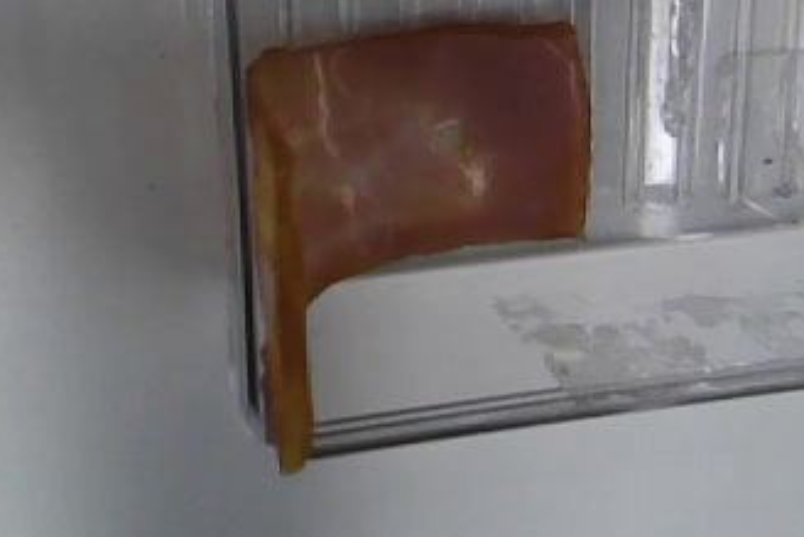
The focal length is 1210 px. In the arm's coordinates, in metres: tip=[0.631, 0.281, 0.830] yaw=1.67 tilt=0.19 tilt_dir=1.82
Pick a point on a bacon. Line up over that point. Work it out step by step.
Bacon: pixel (437, 138)
Going straight down, the gripper lands at: (330, 370)
Offset right in the picture ≈ 0.031 m
Offset up in the picture ≈ 0.007 m
Picture right, in the arm's axes = (cos(yaw), sin(yaw)) = (cos(1.67), sin(1.67)) = (-0.099, 0.995)
Picture up, in the arm's axes = (-sin(yaw), cos(yaw)) = (-0.995, -0.099)
Move = offset right · picture right + offset up · picture up = 0.031 · (-0.099, 0.995) + 0.007 · (-0.995, -0.099) = (-0.010, 0.030) m
Target = tip + move = (0.631, 0.281) + (-0.010, 0.030) = (0.621, 0.311) m
Distance to move = √((-0.010)² + 0.030²) = 0.032 m
Lined up already (within 0.02 m)? 0.032 ≥ 0.02, so no
